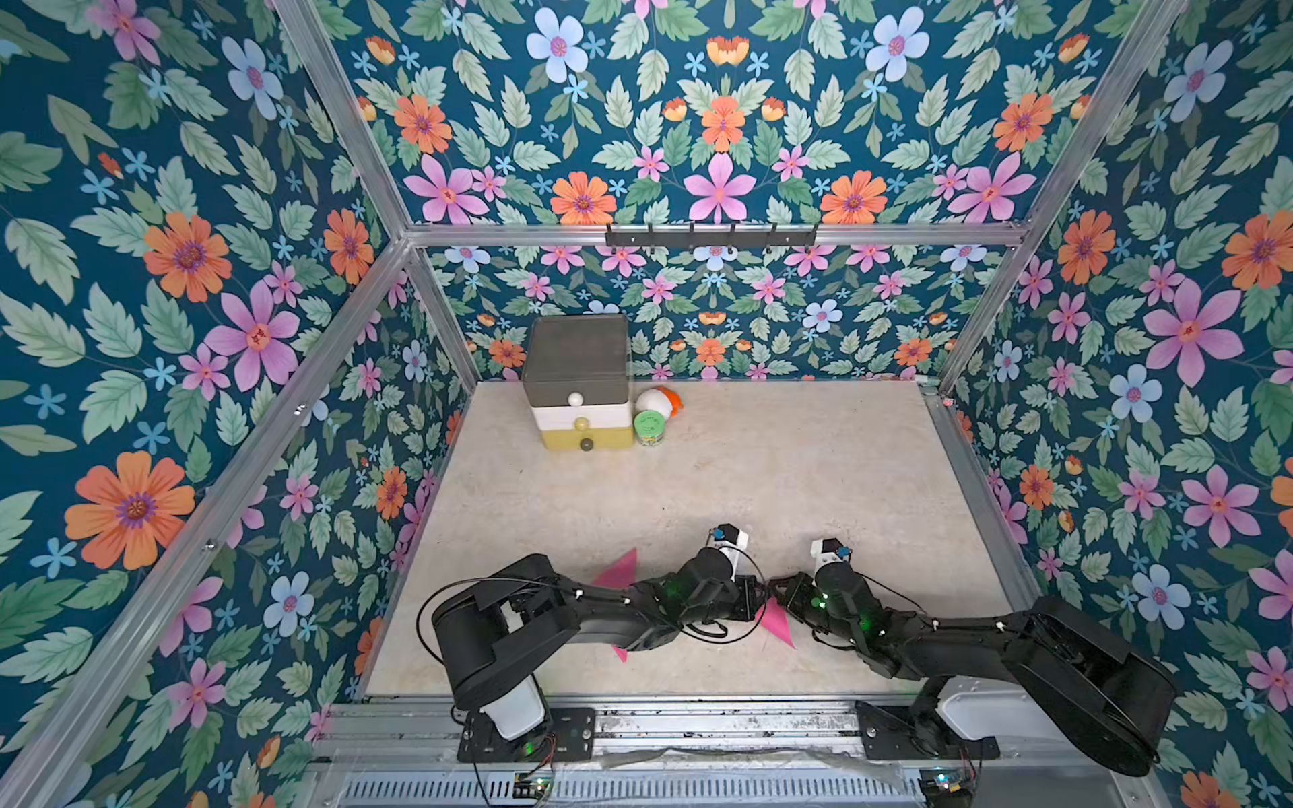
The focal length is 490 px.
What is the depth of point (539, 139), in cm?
82.5
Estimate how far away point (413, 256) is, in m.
0.958
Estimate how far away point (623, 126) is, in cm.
81.0
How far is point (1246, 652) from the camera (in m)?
0.608
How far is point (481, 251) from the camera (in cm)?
98.9
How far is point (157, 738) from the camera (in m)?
0.528
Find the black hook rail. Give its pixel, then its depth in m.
(651, 240), 0.931 m
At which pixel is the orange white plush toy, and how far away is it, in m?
(656, 398), 1.119 m
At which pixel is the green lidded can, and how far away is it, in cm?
(650, 427), 107.0 cm
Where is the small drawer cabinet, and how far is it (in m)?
(577, 388), 0.956 m
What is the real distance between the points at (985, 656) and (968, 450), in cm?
75.0
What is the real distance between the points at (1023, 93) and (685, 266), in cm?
62.1
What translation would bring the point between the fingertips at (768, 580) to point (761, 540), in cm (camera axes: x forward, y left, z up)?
7.2, 0.2, 5.6
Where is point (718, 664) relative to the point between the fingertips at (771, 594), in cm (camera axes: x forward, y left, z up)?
-1.4, 9.1, -11.3
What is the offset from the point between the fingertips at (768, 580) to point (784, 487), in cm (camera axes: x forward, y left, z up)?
15.2, -5.9, 14.9
